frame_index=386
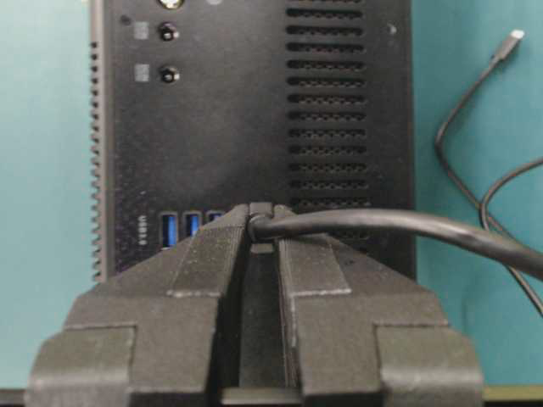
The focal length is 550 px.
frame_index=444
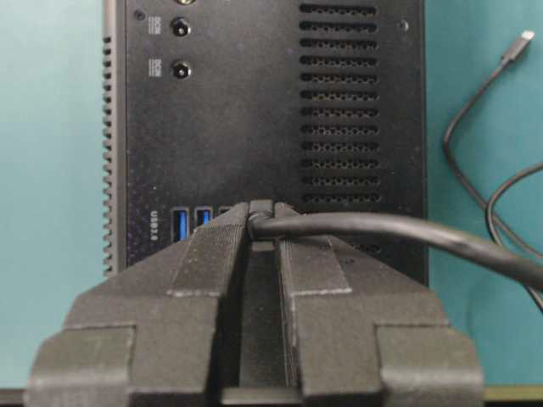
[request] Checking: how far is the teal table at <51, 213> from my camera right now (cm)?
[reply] The distance from the camera to the teal table at <51, 213> is 33.9 cm.
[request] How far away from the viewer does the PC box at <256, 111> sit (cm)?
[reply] The distance between the lens and the PC box at <256, 111> is 18.8 cm.
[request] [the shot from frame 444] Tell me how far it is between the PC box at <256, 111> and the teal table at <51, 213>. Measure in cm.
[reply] The PC box at <256, 111> and the teal table at <51, 213> are 20.2 cm apart.
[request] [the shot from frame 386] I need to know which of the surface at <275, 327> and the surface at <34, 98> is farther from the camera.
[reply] In terms of distance to the camera, between the surface at <275, 327> and the surface at <34, 98> the larger belongs to the surface at <34, 98>.
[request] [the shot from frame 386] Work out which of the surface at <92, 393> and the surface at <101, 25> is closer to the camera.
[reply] Checking the surface at <92, 393> against the surface at <101, 25>, the one with less depth is the surface at <92, 393>.
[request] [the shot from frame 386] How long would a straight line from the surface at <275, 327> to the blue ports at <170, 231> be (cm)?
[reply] Going straight from the surface at <275, 327> to the blue ports at <170, 231> covers 4.9 cm.
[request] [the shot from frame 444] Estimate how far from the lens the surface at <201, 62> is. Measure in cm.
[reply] Looking through the camera, the surface at <201, 62> is about 18.5 cm away.
